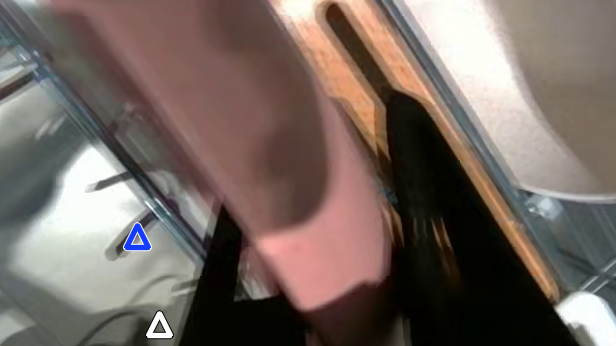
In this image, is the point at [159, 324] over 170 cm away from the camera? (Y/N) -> N.
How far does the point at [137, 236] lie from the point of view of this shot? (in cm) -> About 82.4 cm.
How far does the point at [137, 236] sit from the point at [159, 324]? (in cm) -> About 12.8 cm.
